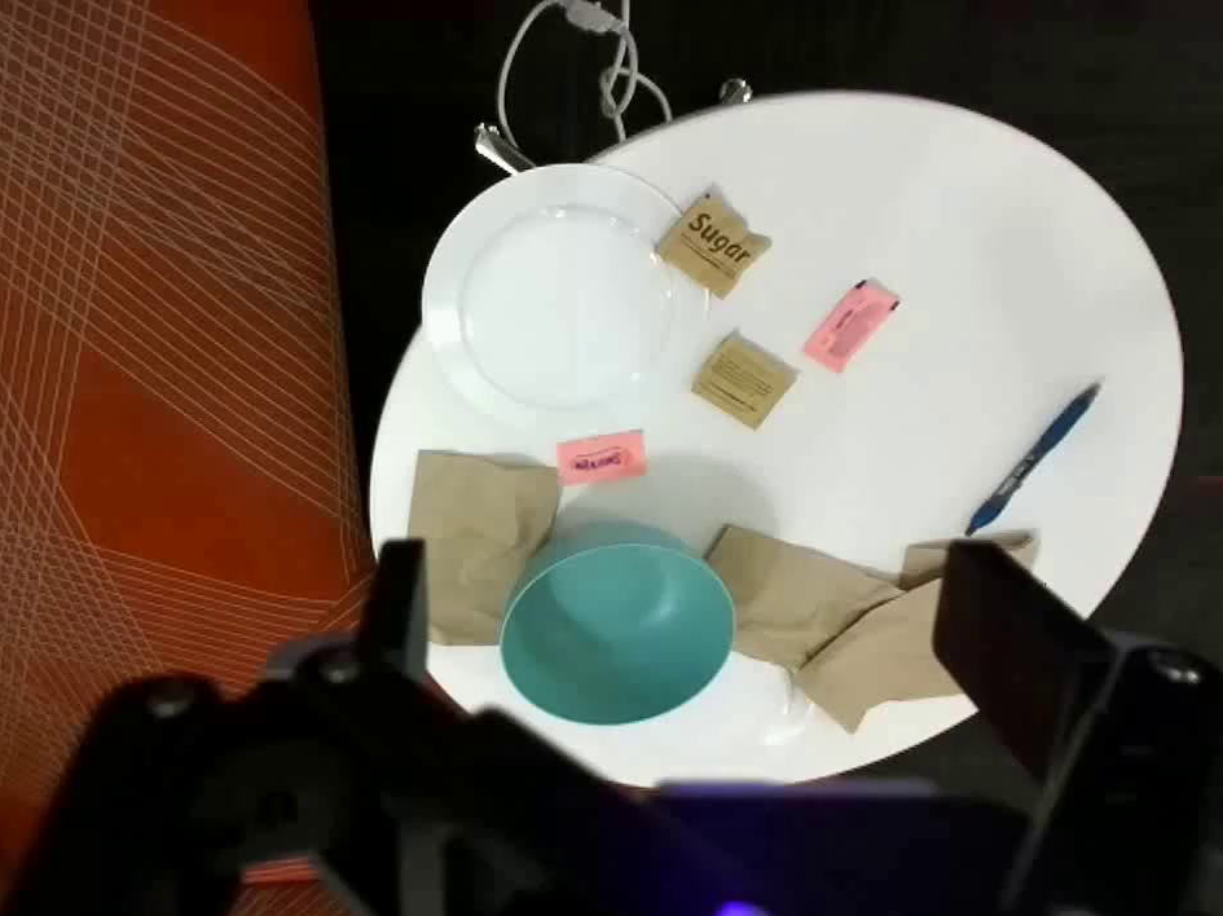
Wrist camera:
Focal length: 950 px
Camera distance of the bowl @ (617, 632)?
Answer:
The depth is 75.4 centimeters.
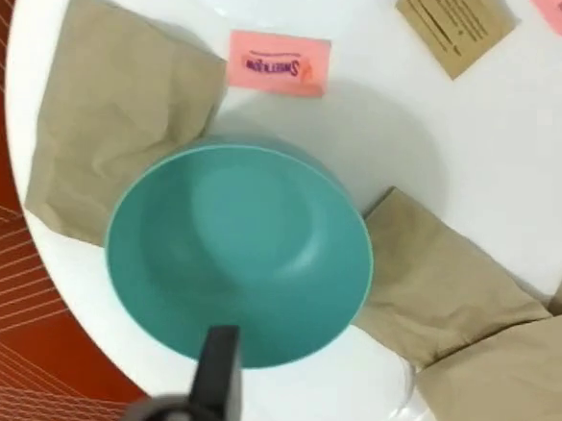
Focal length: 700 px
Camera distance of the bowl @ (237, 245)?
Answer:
The depth is 50.9 centimeters.
